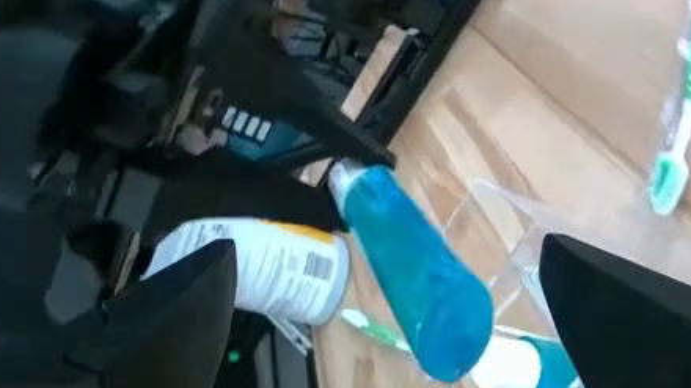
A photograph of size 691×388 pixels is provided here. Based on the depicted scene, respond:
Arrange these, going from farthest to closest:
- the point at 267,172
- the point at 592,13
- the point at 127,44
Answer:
the point at 592,13 → the point at 267,172 → the point at 127,44

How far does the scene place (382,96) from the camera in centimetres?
58.9

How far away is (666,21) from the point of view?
0.305 meters

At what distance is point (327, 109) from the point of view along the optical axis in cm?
18.0

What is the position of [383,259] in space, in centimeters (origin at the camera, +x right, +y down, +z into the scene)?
(1.1, 1.9, 14.6)

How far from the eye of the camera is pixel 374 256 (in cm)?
15.4

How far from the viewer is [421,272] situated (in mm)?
129

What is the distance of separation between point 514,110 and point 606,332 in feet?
1.126

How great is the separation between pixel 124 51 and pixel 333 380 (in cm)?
43.8

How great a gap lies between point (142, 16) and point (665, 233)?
0.881ft

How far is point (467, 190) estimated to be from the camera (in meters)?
0.430

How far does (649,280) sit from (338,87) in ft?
5.380

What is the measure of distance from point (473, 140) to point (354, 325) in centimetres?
22.2

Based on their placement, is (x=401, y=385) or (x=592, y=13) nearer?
(x=592, y=13)

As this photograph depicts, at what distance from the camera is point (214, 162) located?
0.196 metres

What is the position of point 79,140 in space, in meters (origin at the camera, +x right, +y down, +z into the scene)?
(-0.084, -0.017, 0.160)

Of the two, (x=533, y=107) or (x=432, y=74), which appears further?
(x=432, y=74)

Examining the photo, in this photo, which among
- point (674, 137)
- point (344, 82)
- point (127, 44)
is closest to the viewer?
point (127, 44)

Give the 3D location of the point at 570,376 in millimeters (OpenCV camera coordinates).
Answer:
(97, 78, 222)

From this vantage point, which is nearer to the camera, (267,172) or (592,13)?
(267,172)

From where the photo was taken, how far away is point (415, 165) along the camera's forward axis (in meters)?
0.516

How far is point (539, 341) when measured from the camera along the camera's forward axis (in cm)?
22.9

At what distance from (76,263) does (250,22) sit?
105 millimetres
